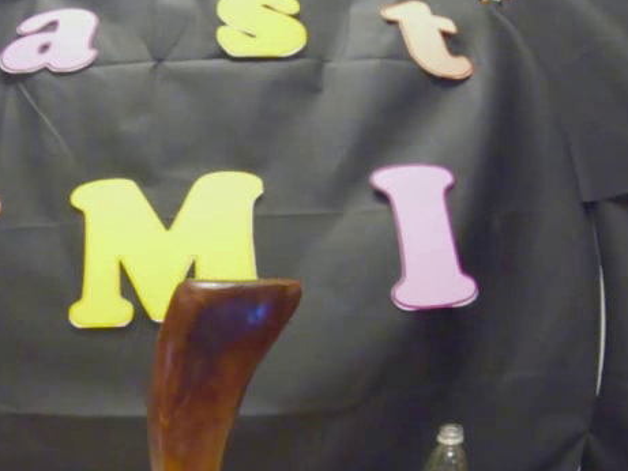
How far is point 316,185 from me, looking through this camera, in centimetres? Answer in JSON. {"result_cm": 80.0}
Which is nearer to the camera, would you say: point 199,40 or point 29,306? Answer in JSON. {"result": "point 29,306"}
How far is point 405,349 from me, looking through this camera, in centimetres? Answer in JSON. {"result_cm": 73.6}
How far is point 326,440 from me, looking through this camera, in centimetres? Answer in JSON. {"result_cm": 67.4}
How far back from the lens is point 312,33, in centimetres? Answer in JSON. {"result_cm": 89.3}
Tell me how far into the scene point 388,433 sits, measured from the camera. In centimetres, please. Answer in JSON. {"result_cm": 70.5}
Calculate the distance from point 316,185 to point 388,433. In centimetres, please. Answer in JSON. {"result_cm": 51.8}
